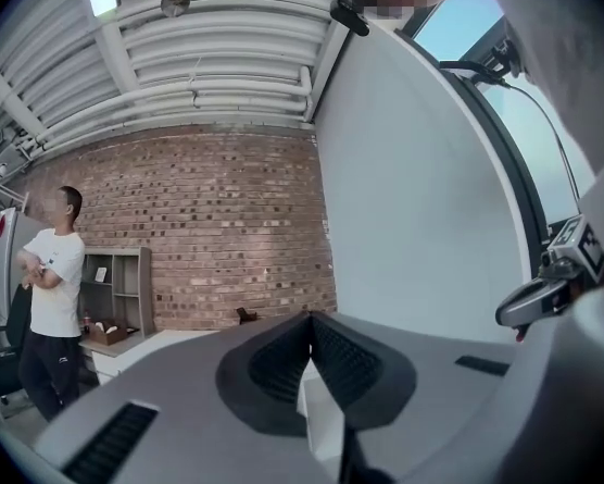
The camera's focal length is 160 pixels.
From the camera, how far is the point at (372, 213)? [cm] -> 82.4 centimeters
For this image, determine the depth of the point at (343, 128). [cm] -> 101.0 centimeters
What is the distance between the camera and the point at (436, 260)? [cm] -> 48.1 centimeters
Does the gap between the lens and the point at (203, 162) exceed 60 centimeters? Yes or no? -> yes
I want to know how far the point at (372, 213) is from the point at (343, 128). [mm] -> 697 millimeters
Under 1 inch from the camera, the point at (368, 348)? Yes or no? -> no
